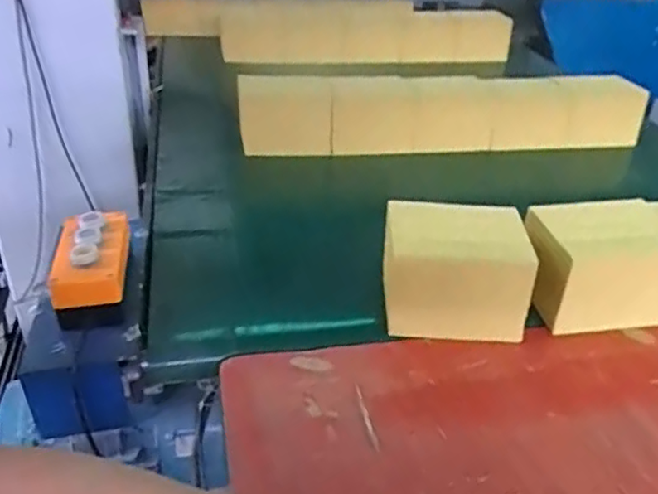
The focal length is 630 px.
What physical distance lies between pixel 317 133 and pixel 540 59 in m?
1.379

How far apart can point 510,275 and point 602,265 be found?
0.432 ft

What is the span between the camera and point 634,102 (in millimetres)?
1270

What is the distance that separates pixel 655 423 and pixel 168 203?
72.9 cm

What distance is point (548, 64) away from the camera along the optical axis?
2.222 m

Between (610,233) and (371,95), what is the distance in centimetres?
51.3

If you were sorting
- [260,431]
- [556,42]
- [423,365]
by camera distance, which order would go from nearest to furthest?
1. [260,431]
2. [423,365]
3. [556,42]

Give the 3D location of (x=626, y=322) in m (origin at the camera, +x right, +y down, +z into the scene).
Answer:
(0.369, 0.093, 0.788)

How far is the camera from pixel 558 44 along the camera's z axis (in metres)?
2.213

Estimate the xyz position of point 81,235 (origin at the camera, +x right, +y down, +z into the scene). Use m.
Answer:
(-0.283, -0.013, 0.725)

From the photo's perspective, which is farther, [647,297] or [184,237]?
[184,237]

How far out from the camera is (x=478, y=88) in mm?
1224

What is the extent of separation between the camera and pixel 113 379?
2.258 ft

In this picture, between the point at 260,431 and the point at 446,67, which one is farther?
the point at 446,67

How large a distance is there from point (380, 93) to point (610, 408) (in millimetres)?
677

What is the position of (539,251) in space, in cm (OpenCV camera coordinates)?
(24.4, 0.5, 73.5)

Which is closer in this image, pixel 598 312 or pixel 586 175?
pixel 598 312

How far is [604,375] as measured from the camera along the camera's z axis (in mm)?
719

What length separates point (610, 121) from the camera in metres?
1.264

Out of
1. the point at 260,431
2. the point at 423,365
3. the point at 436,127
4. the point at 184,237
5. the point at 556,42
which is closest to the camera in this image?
the point at 260,431

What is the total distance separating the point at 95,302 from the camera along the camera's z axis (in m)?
0.687

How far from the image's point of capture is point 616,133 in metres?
1.254

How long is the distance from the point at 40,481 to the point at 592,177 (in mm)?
1233
